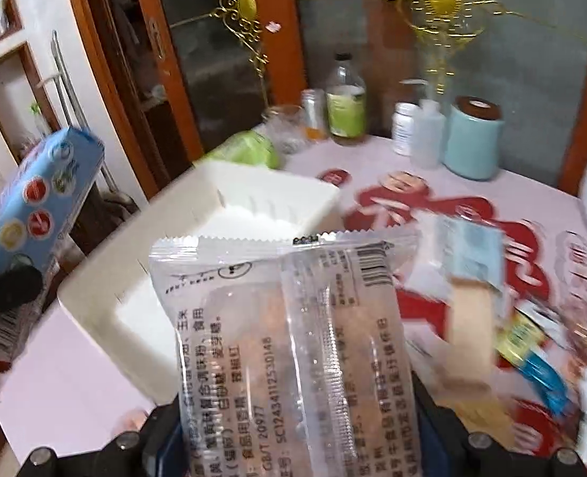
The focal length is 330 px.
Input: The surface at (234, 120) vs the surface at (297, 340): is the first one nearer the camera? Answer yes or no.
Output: no
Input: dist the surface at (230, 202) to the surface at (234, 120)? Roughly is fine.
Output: The direct distance between the surface at (230, 202) and the surface at (234, 120) works out to 52cm.
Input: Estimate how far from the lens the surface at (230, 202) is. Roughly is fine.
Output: The camera sees the surface at (230, 202) at a depth of 54cm.
